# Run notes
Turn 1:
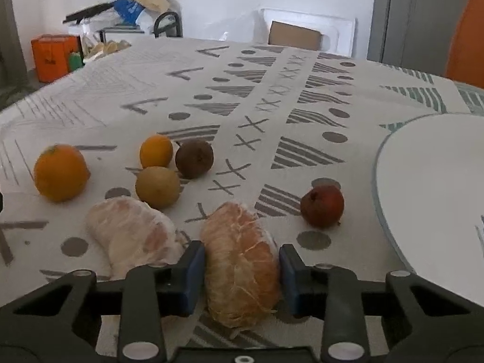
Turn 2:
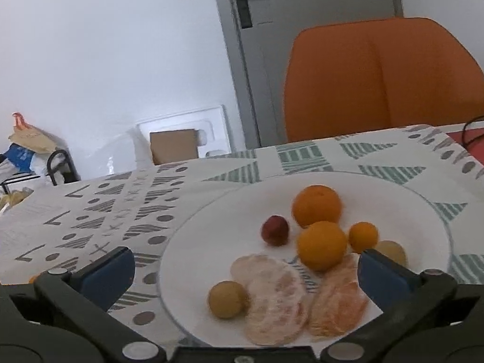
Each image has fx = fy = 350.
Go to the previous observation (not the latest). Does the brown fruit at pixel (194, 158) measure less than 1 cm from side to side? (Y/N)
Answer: N
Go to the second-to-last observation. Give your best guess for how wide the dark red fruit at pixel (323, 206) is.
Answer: 2.5 cm
